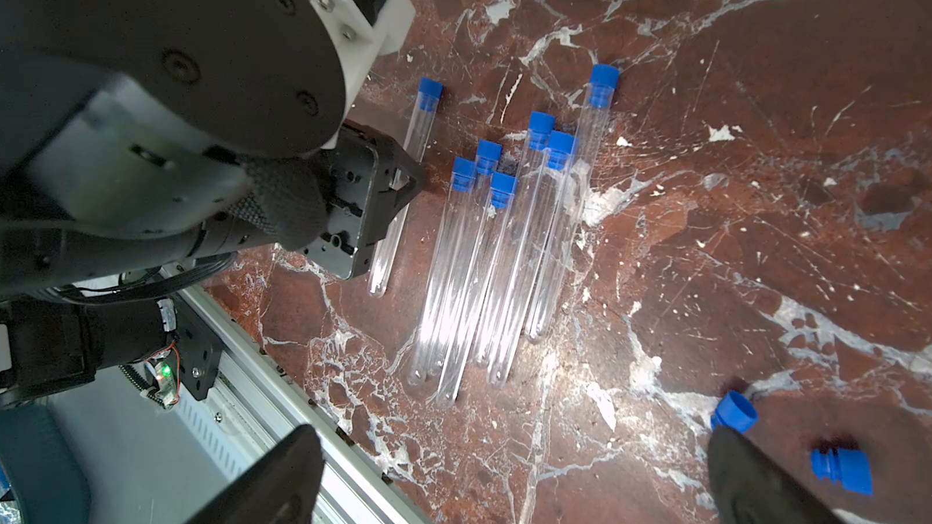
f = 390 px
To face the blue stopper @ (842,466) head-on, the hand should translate 6 inches to the right and 3 inches down.
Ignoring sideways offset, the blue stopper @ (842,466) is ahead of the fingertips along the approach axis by 2 inches.
